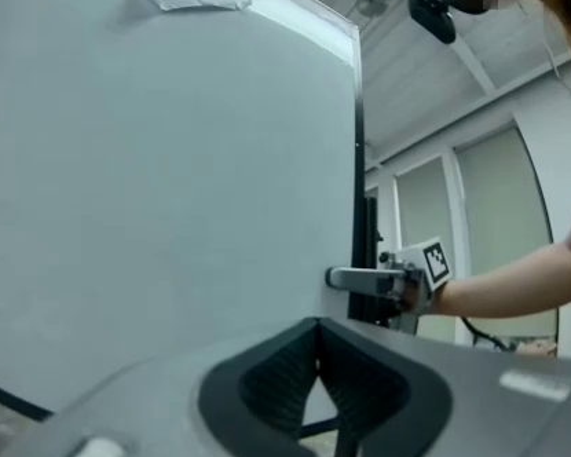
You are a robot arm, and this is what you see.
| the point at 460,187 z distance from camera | 1.52 m |
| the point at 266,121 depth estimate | 0.25 m |
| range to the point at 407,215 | 2.08 m |
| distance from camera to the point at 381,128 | 2.03 m |
